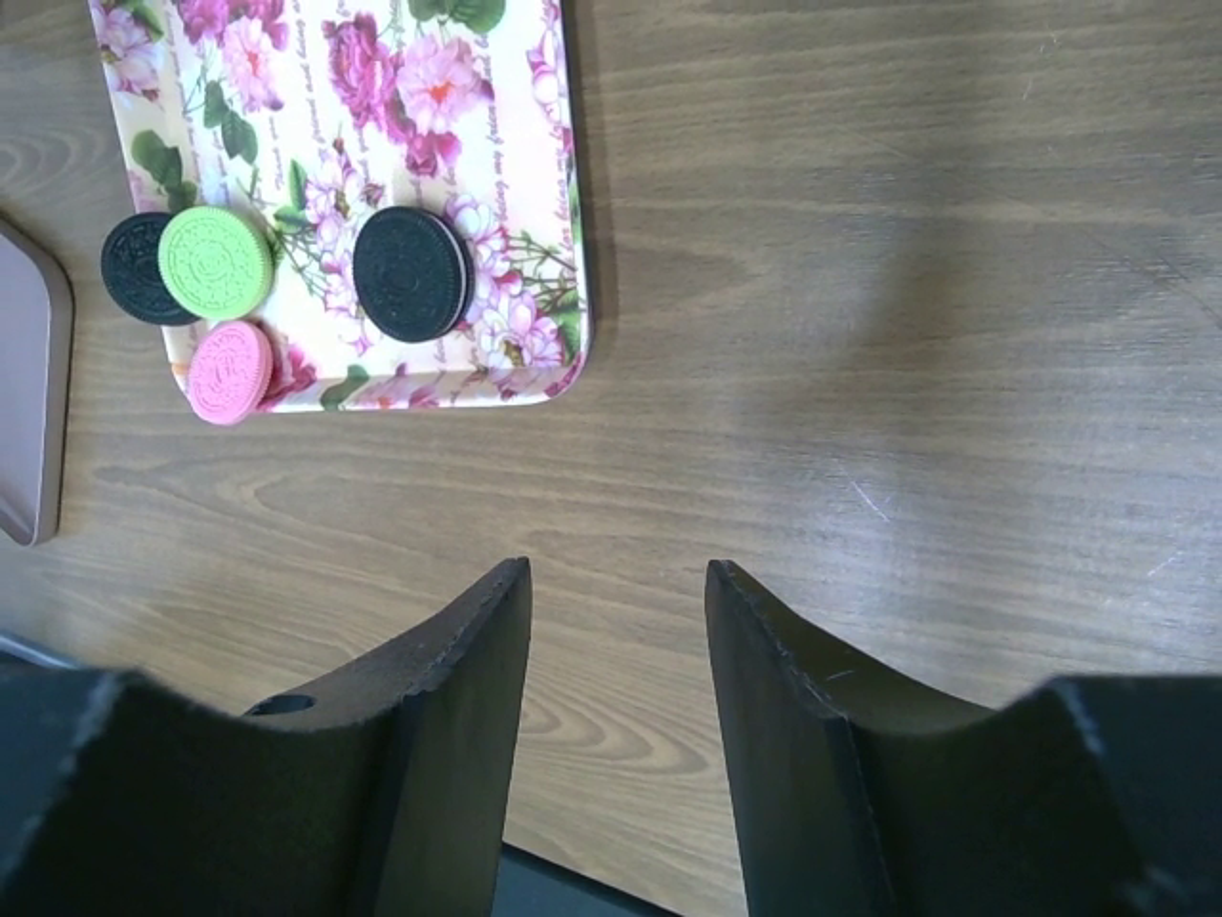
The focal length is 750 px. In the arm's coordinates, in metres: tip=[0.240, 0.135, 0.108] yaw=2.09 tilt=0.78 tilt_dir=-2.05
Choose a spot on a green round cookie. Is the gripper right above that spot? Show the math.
Green round cookie: at (214, 258)
Going straight down, the gripper lands at: (761, 448)
Gap right in the image ≈ -0.217 m
Gap up in the image ≈ 0.060 m
Image right, in the arm's axes = (cos(yaw), sin(yaw)) = (cos(2.09), sin(2.09)) = (-0.496, 0.868)
Image up, in the arm's axes = (-sin(yaw), cos(yaw)) = (-0.868, -0.496)
Move = gap right × image right + gap up × image up = -0.217 × (-0.496, 0.868) + 0.060 × (-0.868, -0.496) = (0.056, -0.218) m
New position = tip + move = (0.240, 0.135) + (0.056, -0.218) = (0.296, -0.083) m
Length of the move = √(0.056² + (-0.218)²) = 0.225 m
Lined up (within 0.02 m)? 0.225 ≥ 0.02, so no
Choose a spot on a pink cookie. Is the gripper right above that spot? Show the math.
Pink cookie: at (231, 367)
Going straight down, the gripper lands at: (761, 448)
Gap right in the image ≈ -0.219 m
Gap up in the image ≈ 0.017 m
Image right, in the arm's axes = (cos(yaw), sin(yaw)) = (cos(2.09), sin(2.09)) = (-0.496, 0.868)
Image up, in the arm's axes = (-sin(yaw), cos(yaw)) = (-0.868, -0.496)
Move = gap right × image right + gap up × image up = -0.219 × (-0.496, 0.868) + 0.017 × (-0.868, -0.496) = (0.094, -0.199) m
New position = tip + move = (0.240, 0.135) + (0.094, -0.199) = (0.334, -0.064) m
Length of the move = √(0.094² + (-0.199)²) = 0.220 m
Lined up (within 0.02 m)? 0.220 ≥ 0.02, so no
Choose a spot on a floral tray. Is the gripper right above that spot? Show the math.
Floral tray: at (302, 115)
Going straight down, the gripper lands at: (761, 448)
Gap right in the image ≈ -0.175 m
Gap up in the image ≈ 0.111 m
Image right, in the arm's axes = (cos(yaw), sin(yaw)) = (cos(2.09), sin(2.09)) = (-0.496, 0.868)
Image up, in the arm's axes = (-sin(yaw), cos(yaw)) = (-0.868, -0.496)
Move = gap right × image right + gap up × image up = -0.175 × (-0.496, 0.868) + 0.111 × (-0.868, -0.496) = (-0.010, -0.207) m
New position = tip + move = (0.240, 0.135) + (-0.010, -0.207) = (0.230, -0.072) m
Length of the move = √((-0.010)² + (-0.207)²) = 0.207 m
Lined up (within 0.02 m)? 0.207 ≥ 0.02, so no
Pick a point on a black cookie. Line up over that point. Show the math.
Black cookie: at (138, 291)
Going straight down, the gripper lands at: (761, 448)
Gap right in the image ≈ -0.255 m
Gap up in the image ≈ 0.047 m
Image right, in the arm's axes = (cos(yaw), sin(yaw)) = (cos(2.09), sin(2.09)) = (-0.496, 0.868)
Image up, in the arm's axes = (-sin(yaw), cos(yaw)) = (-0.868, -0.496)
Move = gap right × image right + gap up × image up = -0.255 × (-0.496, 0.868) + 0.047 × (-0.868, -0.496) = (0.086, -0.245) m
New position = tip + move = (0.240, 0.135) + (0.086, -0.245) = (0.326, -0.110) m
Length of the move = √(0.086² + (-0.245)²) = 0.260 m
Lined up to begin with (within 0.02 m)? 0.260 ≥ 0.02, so no
